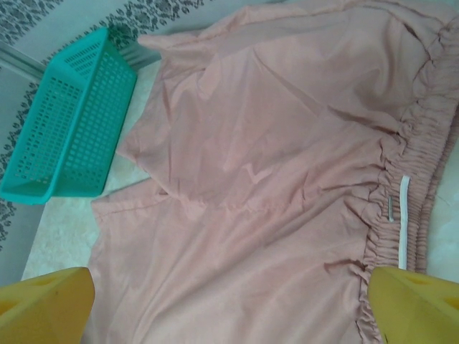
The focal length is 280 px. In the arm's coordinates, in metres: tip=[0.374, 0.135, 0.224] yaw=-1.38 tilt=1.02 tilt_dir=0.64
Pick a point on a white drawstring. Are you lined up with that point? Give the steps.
White drawstring: at (403, 223)
Going straight down, the gripper lands at: (365, 293)
Error right in the image ≈ 0.044 m
Error up in the image ≈ 0.056 m
Image right, in the arm's axes = (cos(yaw), sin(yaw)) = (cos(-1.38), sin(-1.38)) = (0.190, -0.982)
Image up, in the arm's axes = (-sin(yaw), cos(yaw)) = (0.982, 0.190)
Move = error right × image right + error up × image up = 0.044 × (0.190, -0.982) + 0.056 × (0.982, 0.190) = (0.063, -0.033) m
Target = tip + move = (0.374, 0.135) + (0.063, -0.033) = (0.437, 0.102) m
Distance to move = √(0.063² + (-0.033)²) = 0.071 m
Lined up (within 0.02 m)? 0.071 ≥ 0.02, so no
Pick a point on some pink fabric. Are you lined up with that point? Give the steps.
Pink fabric: at (237, 216)
Going straight down, the gripper lands at: (365, 293)
Error right in the image ≈ -0.134 m
Error up in the image ≈ 0.094 m
Image right, in the arm's axes = (cos(yaw), sin(yaw)) = (cos(-1.38), sin(-1.38)) = (0.190, -0.982)
Image up, in the arm's axes = (-sin(yaw), cos(yaw)) = (0.982, 0.190)
Move = error right × image right + error up × image up = -0.134 × (0.190, -0.982) + 0.094 × (0.982, 0.190) = (0.067, 0.149) m
Target = tip + move = (0.374, 0.135) + (0.067, 0.149) = (0.441, 0.284) m
Distance to move = √(0.067² + 0.149²) = 0.163 m
Lined up (within 0.02 m)? 0.163 ≥ 0.02, so no
